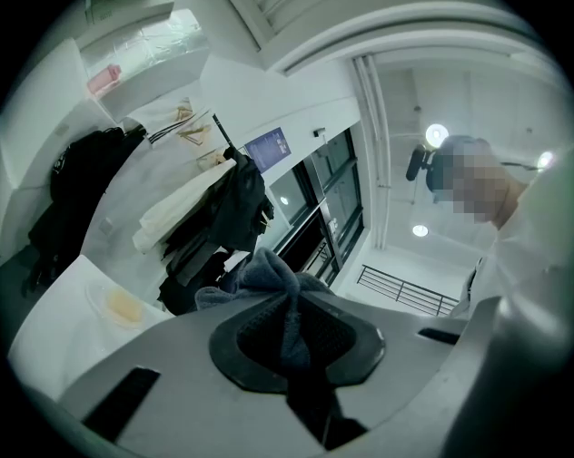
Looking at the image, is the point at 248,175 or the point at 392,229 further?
the point at 392,229

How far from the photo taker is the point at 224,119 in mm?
834

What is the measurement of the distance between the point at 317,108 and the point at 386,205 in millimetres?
3539

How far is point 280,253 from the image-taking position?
6.463ft

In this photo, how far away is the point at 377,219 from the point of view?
419.9 centimetres

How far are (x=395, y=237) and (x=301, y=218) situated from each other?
4392 millimetres

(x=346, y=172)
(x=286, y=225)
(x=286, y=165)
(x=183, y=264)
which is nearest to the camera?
(x=183, y=264)

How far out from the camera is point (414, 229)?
11.260 ft

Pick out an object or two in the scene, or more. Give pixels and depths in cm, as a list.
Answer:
- bunched dark cloth (268, 278): 10.5 cm

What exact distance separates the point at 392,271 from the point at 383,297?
1010 millimetres

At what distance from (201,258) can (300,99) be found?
1853mm

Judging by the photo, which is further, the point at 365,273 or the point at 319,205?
the point at 365,273

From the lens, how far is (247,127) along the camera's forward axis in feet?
3.191

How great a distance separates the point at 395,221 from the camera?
12.972 ft

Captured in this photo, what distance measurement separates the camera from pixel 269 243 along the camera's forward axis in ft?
6.406

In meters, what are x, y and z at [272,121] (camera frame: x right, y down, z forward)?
(-0.147, -1.026, 1.095)

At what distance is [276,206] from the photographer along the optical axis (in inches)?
73.87

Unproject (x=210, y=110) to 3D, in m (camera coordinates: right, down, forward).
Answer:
(-0.452, -0.692, 0.585)
